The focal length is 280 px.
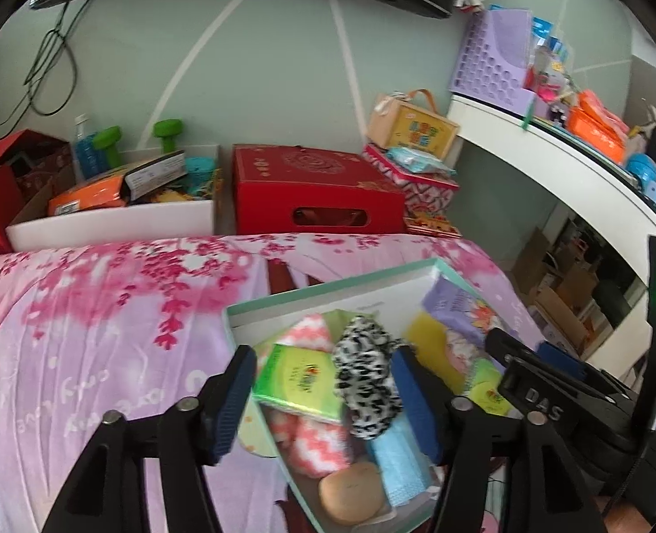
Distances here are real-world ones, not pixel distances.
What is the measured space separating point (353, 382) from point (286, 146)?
611 millimetres

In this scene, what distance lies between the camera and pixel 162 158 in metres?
0.373

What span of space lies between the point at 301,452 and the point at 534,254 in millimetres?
1675

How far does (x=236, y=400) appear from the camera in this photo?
3.09 inches

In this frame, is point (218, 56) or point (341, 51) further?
point (341, 51)

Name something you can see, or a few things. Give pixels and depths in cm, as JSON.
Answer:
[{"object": "shallow mint-rimmed box", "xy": [278, 299], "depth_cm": 26.1}, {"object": "white bin", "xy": [114, 223], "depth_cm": 30.3}, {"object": "green tissue pack", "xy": [299, 382], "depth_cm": 16.9}, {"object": "red gift box", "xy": [315, 187], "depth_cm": 45.9}, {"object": "round tan puff", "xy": [352, 493], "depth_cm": 12.7}, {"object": "light blue face mask", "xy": [399, 464], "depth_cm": 13.9}]

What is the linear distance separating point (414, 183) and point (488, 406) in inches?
20.31

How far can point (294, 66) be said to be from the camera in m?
0.511

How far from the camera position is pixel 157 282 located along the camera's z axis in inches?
10.51

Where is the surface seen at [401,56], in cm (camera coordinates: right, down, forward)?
(19.5, -55.3, 54.6)

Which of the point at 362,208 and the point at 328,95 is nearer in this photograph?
the point at 362,208

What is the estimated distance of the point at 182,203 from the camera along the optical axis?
0.337m

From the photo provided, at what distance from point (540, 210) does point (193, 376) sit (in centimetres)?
173.5

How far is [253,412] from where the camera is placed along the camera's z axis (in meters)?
0.192

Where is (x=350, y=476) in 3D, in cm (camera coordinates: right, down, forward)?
(1.5, 13.2, 13.5)

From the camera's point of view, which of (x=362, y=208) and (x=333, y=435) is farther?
(x=362, y=208)

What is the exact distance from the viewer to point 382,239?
0.438 m

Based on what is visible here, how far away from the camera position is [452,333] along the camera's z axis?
8.86 inches
